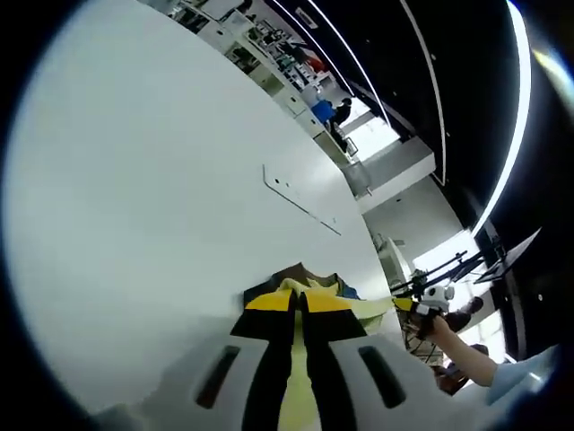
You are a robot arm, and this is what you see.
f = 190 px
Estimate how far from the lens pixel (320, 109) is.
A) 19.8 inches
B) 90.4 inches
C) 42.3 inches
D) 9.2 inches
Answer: B) 90.4 inches
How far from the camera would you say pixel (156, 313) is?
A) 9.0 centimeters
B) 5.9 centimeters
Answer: A) 9.0 centimeters
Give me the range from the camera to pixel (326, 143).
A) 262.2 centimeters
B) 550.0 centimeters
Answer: A) 262.2 centimeters
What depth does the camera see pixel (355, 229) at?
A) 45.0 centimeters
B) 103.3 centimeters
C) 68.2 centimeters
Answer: C) 68.2 centimeters
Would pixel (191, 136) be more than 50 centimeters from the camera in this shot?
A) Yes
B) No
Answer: B) No
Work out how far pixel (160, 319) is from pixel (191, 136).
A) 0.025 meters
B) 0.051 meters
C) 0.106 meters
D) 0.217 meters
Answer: D) 0.217 meters
